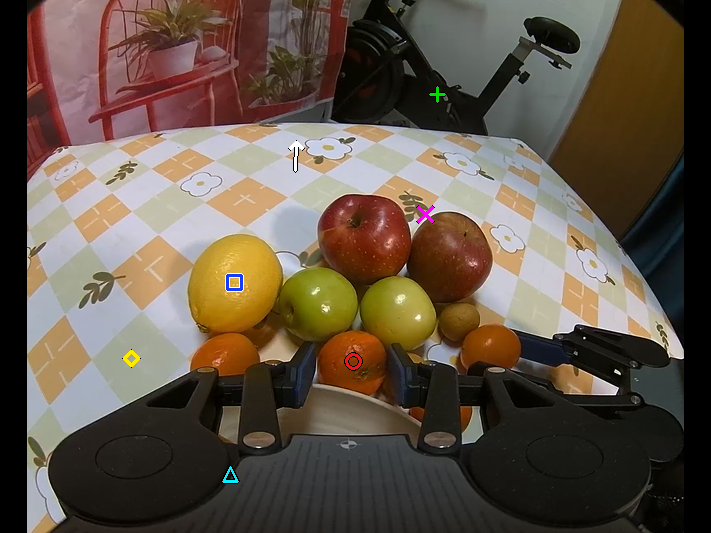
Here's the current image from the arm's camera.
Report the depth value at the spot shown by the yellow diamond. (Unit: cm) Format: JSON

{"result_cm": 16.2}

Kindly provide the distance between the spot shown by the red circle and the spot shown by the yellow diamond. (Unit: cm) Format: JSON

{"result_cm": 14.8}

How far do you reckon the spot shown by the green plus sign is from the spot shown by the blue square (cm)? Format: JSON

{"result_cm": 106.7}

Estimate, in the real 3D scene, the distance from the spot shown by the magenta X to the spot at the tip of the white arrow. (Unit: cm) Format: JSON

{"result_cm": 18.2}

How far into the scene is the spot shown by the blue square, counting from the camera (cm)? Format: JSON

{"result_cm": 15.8}

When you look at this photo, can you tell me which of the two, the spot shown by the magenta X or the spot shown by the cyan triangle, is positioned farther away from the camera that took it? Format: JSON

{"result": "spot shown by the magenta X"}

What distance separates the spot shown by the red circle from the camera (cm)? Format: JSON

{"result_cm": 15.6}

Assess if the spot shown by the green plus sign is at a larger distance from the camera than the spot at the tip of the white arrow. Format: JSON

{"result": true}

